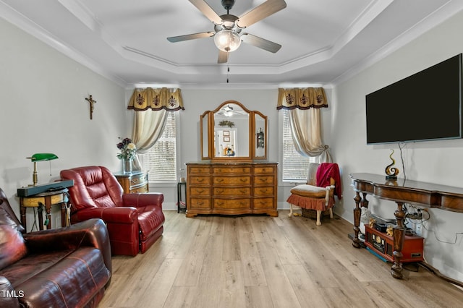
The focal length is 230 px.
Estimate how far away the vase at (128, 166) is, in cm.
404.3
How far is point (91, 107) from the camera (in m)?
3.549
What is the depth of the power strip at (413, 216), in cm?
234.0
